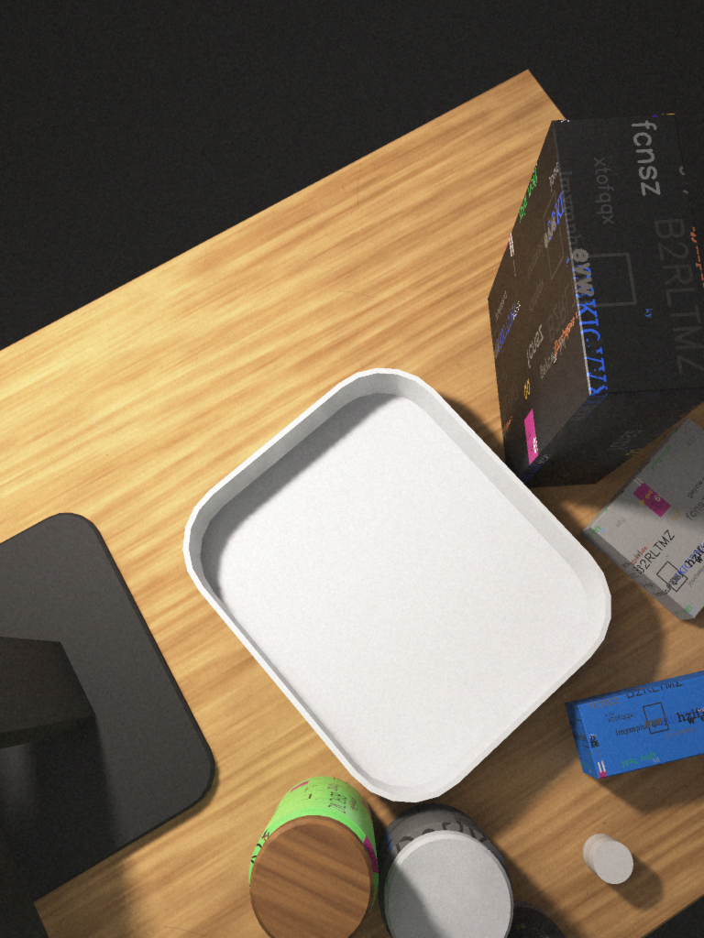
the surface at (685,389) distance to camera: 39.0 cm
nearer to lens (the surface at (201,515) / the jar at pixel (442,877)): the jar at pixel (442,877)
camera range to the cylinder at pixel (608,858): 51.4 cm
camera range to the box at pixel (661,523): 56.0 cm
range to the surface at (97,594): 56.8 cm
deeper object, the surface at (445,915) vs the surface at (45,156): the surface at (45,156)
the surface at (101,785) depth: 53.9 cm
